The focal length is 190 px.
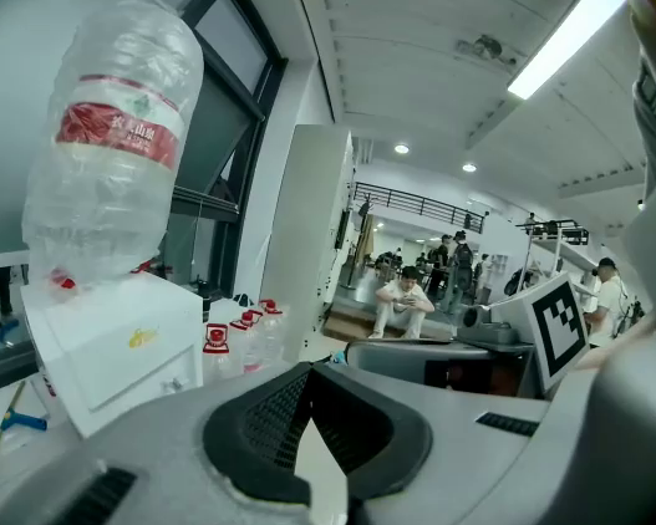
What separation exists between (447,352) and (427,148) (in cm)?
294.5

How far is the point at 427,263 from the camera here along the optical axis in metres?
4.486

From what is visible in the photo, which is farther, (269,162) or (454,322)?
(454,322)

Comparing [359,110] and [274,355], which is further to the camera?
[359,110]

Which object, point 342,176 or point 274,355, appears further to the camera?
point 342,176

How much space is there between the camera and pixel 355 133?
7.713 feet

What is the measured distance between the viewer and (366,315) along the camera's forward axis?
2.358 metres

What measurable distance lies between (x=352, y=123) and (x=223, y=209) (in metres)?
2.256

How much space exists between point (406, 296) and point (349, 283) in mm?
1537

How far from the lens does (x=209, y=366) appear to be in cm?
64.7

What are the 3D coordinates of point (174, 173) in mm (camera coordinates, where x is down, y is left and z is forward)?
(-168, 275, 262)

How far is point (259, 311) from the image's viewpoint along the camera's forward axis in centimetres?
115.5

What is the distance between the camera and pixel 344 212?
6.099 feet

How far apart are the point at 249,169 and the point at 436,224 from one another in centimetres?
730.9

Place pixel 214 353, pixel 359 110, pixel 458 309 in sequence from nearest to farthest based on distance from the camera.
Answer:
pixel 214 353
pixel 359 110
pixel 458 309

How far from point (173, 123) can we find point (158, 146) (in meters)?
0.049

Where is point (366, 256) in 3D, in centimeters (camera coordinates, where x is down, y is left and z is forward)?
(-10.6, -71.5, 348.2)

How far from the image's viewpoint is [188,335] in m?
0.303

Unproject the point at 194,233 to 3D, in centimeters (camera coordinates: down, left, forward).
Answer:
(-27.3, 118.5, 144.0)

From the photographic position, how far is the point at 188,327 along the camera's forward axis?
30.3 cm

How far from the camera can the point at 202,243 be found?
1416 mm

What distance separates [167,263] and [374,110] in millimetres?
2996

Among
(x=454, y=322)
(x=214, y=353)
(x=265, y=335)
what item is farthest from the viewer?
(x=454, y=322)
